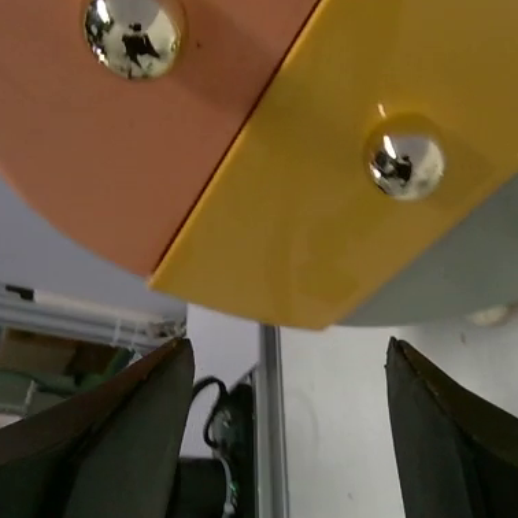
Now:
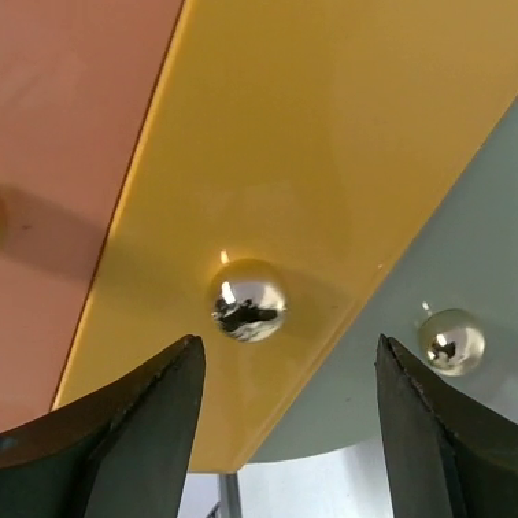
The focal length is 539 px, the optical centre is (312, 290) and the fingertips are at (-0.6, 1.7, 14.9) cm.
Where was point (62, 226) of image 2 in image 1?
[235, 49]
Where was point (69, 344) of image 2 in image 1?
[205, 182]
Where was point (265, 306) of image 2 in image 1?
[426, 164]
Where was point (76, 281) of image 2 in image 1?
[232, 113]
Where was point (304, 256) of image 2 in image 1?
[464, 123]
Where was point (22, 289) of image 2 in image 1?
[178, 114]
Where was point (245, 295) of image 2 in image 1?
[405, 150]
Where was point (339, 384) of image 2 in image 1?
[447, 260]
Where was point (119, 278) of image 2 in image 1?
[277, 116]
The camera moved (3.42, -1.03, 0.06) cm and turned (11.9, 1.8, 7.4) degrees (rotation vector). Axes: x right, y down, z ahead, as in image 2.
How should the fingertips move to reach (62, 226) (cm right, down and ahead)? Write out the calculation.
In image 1: (235, 49)
Lens distortion: small
With the camera's turn undone = (235, 49) rotated by (-11.9, -1.8, -7.4) degrees = (201, 184)
Disparity in x = 201 - 62 = 139 px
Pixels from centre = 201 - 312 = -111 px
Depth = (focal length · move right - pixels from centre · move ahead) / disparity = (539 · 3.42 - (-111) · 0.06) / 139 = (1843.38 - (-6.66)) / 139 = 1850.04 / 139 = 13.3 cm
Right of the camera = (x - centre x) · depth / focal length = (62 - 312) · 13.3 / 539 = -6.2 cm
Down from the camera = (y - centre y) · depth / focal length = (226 - 290) · 13.3 / 539 = -1.6 cm
From the fingertips = (right, down, depth) - fingertips = (-6.2, -1.6, 13.3) - (-0.6, 1.7, 14.9) = (-5.6, -3.3, -1.6) cm
If I closed now, would that point be between the fingertips? no
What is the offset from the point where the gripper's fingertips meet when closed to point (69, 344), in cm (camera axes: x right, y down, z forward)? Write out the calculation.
In image 1: (205, 182)
Lens distortion: small
With the camera's turn undone = (205, 182) rotated by (-11.9, -1.8, -7.4) degrees = (184, 310)
Disparity in x = 184 - 69 = 115 px
Pixels from centre = 184 - 312 = -128 px
Depth = (focal length · move right - pixels from centre · move ahead) / disparity = (539 · 3.42 - (-128) · 0.06) / 115 = (1843.38 - (-7.68)) / 115 = 1851.06 / 115 = 16.1 cm
Right of the camera = (x - centre x) · depth / focal length = (69 - 312) · 16.1 / 539 = -7.3 cm
Down from the camera = (y - centre y) · depth / focal length = (344 - 290) · 16.1 / 539 = 1.6 cm
From the fingertips = (right, down, depth) - fingertips = (-7.3, 1.6, 16.1) - (-0.6, 1.7, 14.9) = (-6.7, -0.1, 1.2) cm
If I closed now, would that point be between the fingertips? no
